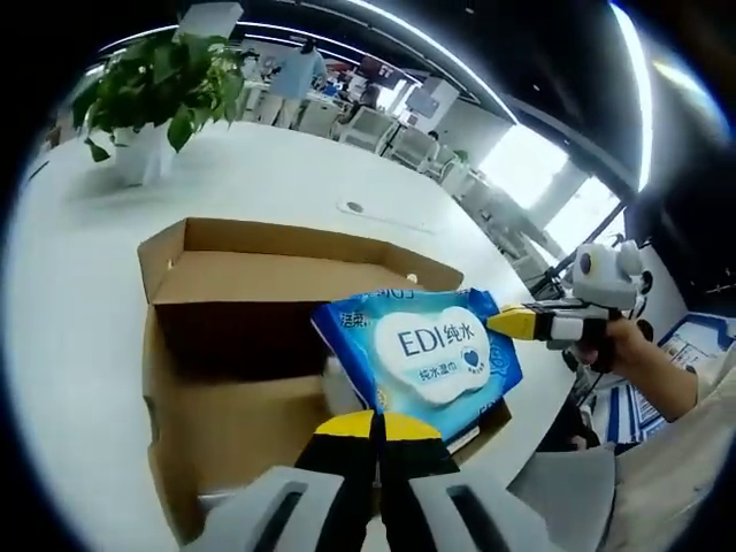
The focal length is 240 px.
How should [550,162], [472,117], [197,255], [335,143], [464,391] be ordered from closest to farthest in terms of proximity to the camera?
[464,391] < [197,255] < [335,143] < [550,162] < [472,117]

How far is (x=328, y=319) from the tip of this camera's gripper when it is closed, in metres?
0.053

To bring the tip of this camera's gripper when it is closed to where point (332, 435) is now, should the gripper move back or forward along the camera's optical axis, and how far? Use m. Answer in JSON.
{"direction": "back", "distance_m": 0.046}

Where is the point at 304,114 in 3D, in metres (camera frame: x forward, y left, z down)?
(2.067, 0.855, -2.119)

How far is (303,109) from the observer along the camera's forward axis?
201.0 centimetres

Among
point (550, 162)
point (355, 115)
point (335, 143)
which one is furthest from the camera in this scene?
point (550, 162)

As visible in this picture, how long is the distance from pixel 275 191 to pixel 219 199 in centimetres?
12.1

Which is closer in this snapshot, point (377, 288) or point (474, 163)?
point (377, 288)

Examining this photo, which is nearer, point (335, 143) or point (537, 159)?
point (335, 143)

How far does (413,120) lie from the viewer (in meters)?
2.897

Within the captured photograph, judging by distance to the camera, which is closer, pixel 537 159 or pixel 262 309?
pixel 262 309

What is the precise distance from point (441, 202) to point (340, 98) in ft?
13.983

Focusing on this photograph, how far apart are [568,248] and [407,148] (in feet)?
10.339

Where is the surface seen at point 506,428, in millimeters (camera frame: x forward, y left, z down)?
(312, -205, 207)

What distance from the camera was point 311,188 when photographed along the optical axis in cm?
48.2

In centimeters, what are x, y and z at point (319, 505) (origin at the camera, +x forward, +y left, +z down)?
(4.3, 1.5, 5.1)

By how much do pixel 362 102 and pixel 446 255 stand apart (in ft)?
8.258

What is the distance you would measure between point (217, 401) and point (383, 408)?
150 mm

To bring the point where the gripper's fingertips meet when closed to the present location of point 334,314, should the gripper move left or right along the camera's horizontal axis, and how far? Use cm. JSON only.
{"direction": "left", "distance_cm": 2.5}

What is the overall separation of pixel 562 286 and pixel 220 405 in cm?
114.0

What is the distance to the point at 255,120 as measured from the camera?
1.975m

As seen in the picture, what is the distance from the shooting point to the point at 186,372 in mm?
161

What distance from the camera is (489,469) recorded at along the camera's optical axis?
24.8 centimetres

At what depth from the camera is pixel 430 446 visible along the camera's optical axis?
7.4 centimetres

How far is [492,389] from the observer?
17.5 cm

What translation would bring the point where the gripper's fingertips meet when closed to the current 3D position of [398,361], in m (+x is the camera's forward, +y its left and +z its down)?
(0.022, -0.015, -0.012)

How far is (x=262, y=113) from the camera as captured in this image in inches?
74.41
